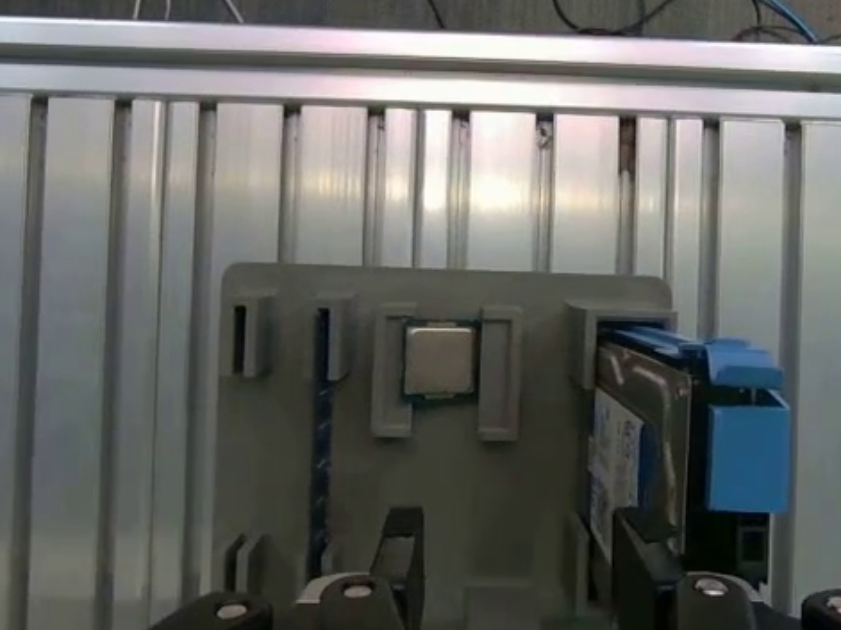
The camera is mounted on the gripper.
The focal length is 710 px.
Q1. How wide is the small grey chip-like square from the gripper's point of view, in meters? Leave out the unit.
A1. 0.031

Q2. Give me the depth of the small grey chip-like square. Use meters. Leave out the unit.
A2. 0.316

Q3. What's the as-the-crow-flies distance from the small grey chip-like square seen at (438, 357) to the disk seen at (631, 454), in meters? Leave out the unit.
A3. 0.109

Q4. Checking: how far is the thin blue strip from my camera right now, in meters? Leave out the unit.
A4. 0.310

